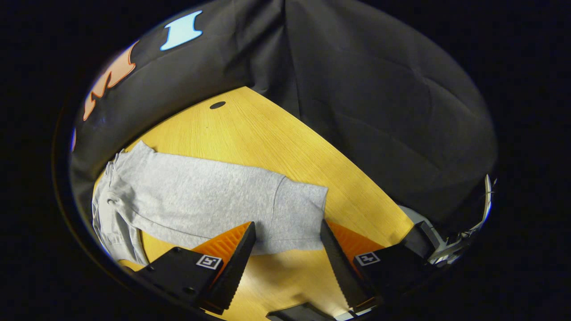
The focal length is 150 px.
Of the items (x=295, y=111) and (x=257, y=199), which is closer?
(x=257, y=199)

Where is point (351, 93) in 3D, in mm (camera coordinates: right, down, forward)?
(262, -319, 460)

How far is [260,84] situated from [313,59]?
0.965 ft

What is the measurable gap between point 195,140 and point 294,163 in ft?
0.809

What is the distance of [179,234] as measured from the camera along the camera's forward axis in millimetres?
140

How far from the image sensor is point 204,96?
1.531 ft

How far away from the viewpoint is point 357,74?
14.94 inches

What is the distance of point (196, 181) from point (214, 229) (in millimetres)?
104

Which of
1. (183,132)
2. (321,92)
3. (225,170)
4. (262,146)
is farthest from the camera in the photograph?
(321,92)

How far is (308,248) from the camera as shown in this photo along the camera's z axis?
0.138 meters

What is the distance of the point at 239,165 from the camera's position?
0.227m

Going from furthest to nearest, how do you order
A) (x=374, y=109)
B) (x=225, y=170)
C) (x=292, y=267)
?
1. (x=374, y=109)
2. (x=225, y=170)
3. (x=292, y=267)

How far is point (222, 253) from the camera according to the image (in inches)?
3.16

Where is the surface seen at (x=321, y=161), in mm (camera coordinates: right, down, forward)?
(58, -5, 227)

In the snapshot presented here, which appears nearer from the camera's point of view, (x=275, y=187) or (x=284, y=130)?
(x=275, y=187)

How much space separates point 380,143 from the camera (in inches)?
19.49

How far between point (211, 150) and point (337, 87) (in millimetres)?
544

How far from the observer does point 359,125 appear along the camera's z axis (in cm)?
53.2

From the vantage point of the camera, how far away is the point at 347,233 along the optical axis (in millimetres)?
107

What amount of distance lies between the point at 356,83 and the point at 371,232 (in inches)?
21.49

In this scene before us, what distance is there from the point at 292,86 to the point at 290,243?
31.56 inches

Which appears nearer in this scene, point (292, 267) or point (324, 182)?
point (292, 267)

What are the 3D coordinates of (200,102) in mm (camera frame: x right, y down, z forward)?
(-361, -299, 477)
